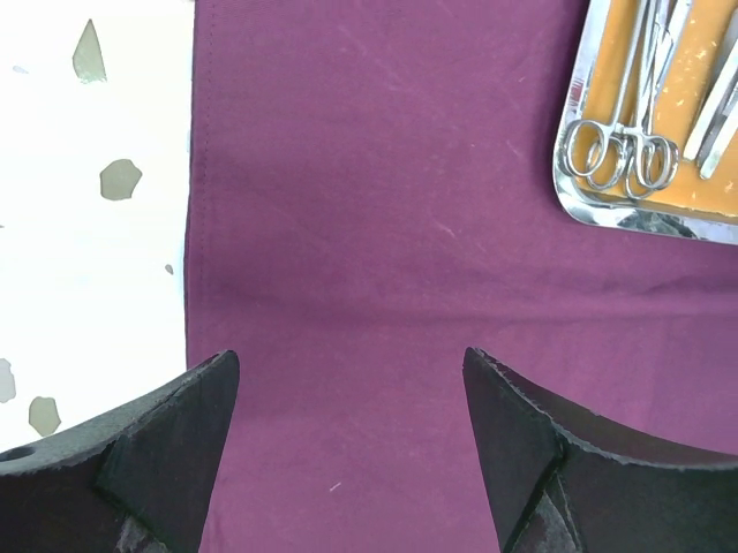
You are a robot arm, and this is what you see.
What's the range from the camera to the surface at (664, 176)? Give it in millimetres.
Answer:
246 mm.
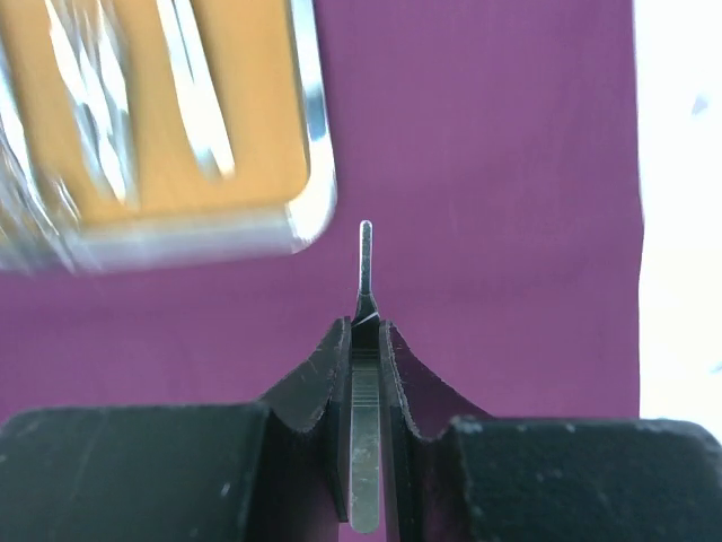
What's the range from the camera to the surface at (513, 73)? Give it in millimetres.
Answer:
253 mm.
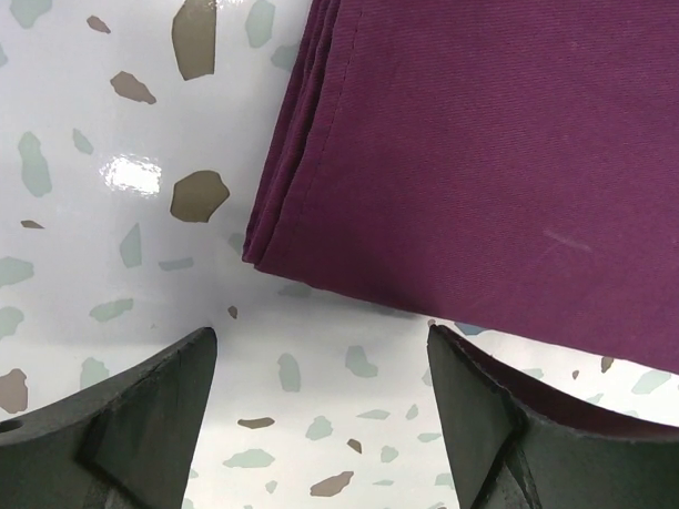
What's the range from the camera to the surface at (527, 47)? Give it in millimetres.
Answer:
120 mm.
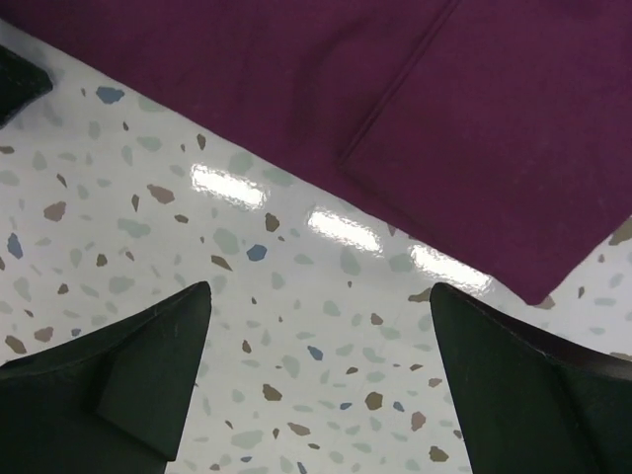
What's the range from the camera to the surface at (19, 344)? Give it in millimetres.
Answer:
343 mm.
